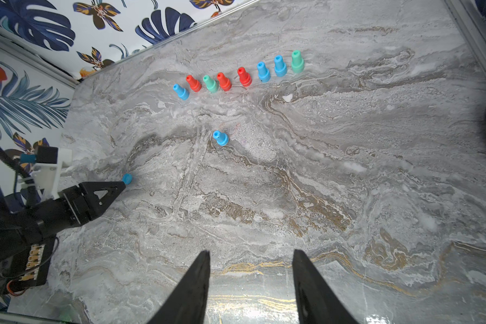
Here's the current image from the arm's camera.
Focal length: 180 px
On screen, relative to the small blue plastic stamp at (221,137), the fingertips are lower.
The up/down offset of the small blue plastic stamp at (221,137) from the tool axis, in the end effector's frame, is 47 mm down.
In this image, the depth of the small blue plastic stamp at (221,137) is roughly 377 mm.
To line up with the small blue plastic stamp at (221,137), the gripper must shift left.
